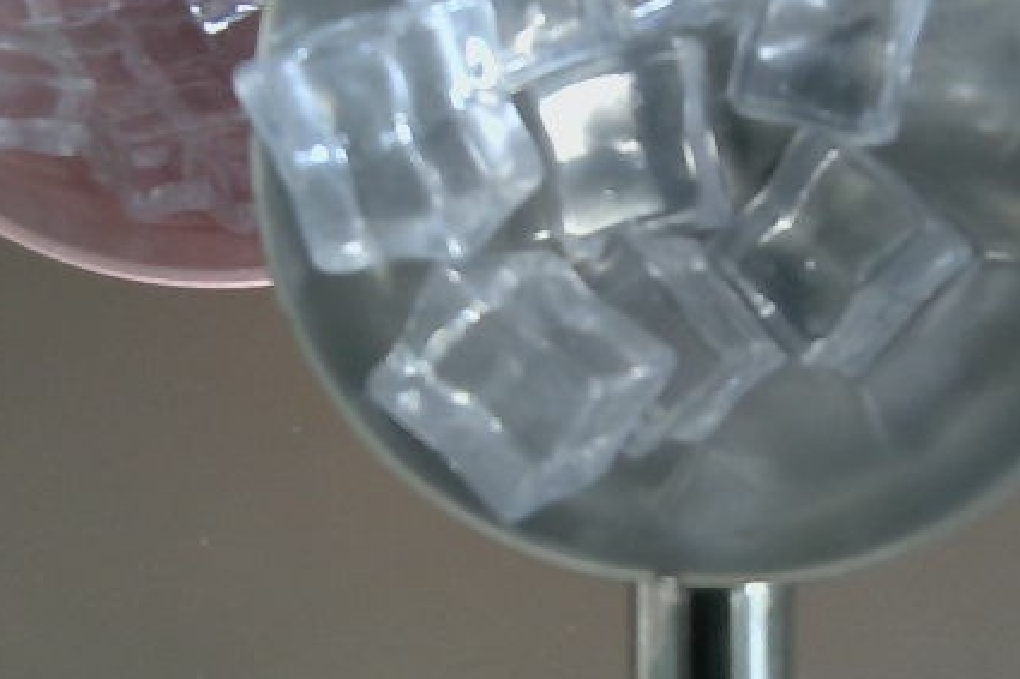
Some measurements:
The distance from the camera to the ice at x=517, y=375 is 122 mm.
Side to side, the width of the ice at x=517, y=375 is about 29 mm.
The 3D distance between the ice at x=517, y=375 and the cylindrical handle at x=714, y=646 comes to 36 mm.
